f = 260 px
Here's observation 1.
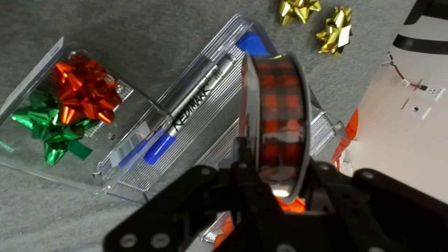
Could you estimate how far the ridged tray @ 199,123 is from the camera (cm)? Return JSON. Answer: {"result_cm": 34.7}
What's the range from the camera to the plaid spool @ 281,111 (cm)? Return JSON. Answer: {"result_cm": 13.6}
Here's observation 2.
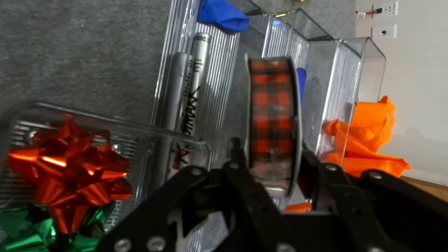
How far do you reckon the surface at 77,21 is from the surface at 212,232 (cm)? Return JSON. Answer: {"result_cm": 23.2}
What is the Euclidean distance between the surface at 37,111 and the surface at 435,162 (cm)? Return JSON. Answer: {"result_cm": 235.4}
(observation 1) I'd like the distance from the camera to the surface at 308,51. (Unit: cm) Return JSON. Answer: {"result_cm": 38.6}
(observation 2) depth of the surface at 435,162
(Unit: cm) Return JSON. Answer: {"result_cm": 183.7}
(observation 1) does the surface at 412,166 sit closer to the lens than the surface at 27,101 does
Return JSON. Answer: {"result": false}
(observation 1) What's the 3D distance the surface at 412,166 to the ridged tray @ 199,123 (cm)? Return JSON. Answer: {"result_cm": 203.8}
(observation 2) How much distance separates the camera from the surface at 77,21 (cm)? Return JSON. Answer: {"result_cm": 16.6}
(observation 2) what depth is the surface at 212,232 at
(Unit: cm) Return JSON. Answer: {"result_cm": 28.1}
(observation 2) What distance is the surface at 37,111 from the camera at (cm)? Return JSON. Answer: {"result_cm": 15.6}
